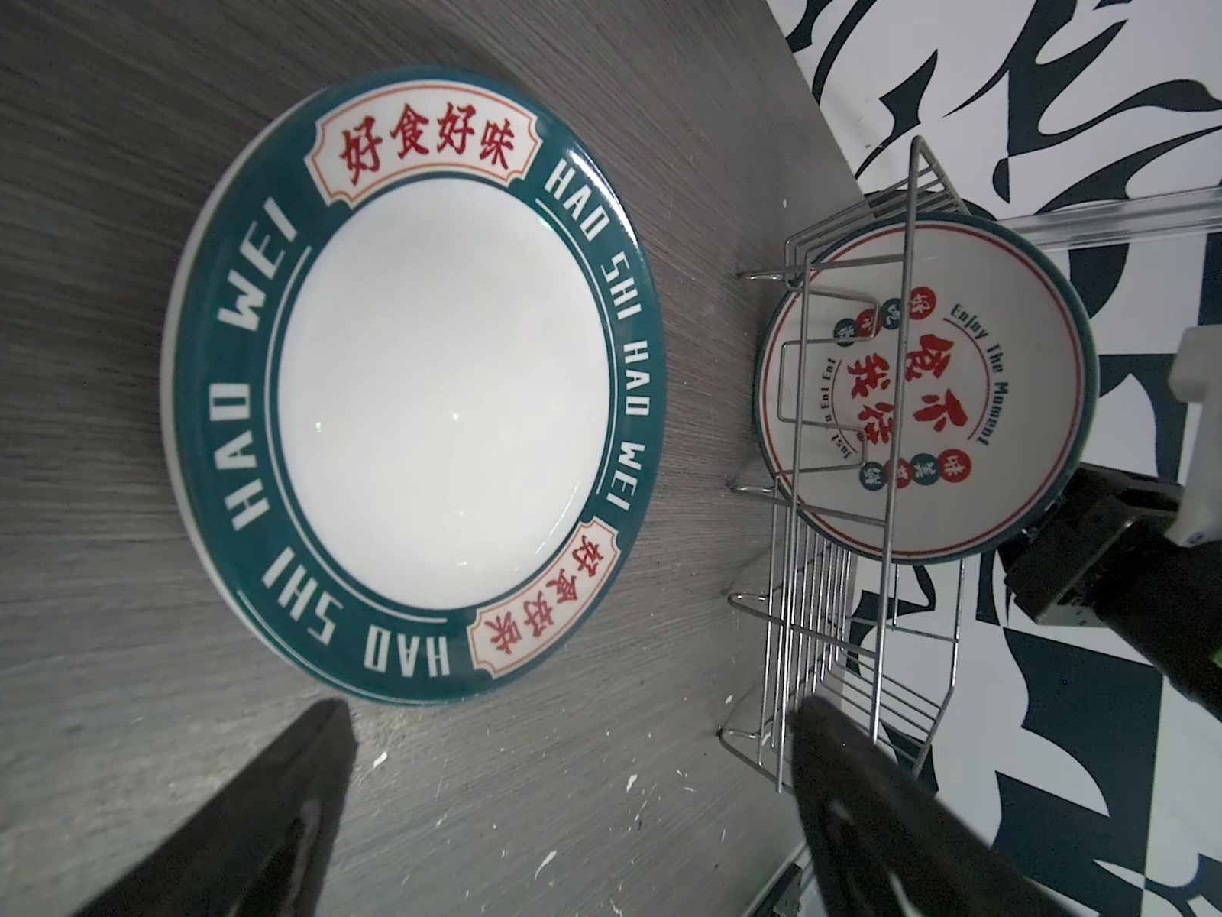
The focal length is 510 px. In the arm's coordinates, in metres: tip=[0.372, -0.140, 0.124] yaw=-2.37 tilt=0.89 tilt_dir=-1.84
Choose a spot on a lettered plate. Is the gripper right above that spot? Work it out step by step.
Lettered plate: pixel (412, 374)
Where the gripper would land: (340, 605)
Offset right in the picture ≈ 0.031 m
Offset up in the picture ≈ 0.068 m
Picture right, in the arm's axes = (cos(yaw), sin(yaw)) = (cos(-2.37), sin(-2.37)) = (-0.717, -0.697)
Picture up, in the arm's axes = (-sin(yaw), cos(yaw)) = (0.697, -0.717)
Move = offset right × picture right + offset up × picture up = 0.031 × (-0.717, -0.697) + 0.068 × (0.697, -0.717) = (0.025, -0.070) m
Goal = tip + move = (0.372, -0.140) + (0.025, -0.070) = (0.397, -0.210) m
Length of the move = √(0.025² + (-0.070)²) = 0.074 m
Lined up (within 0.02 m)? 0.074 ≥ 0.02, so no
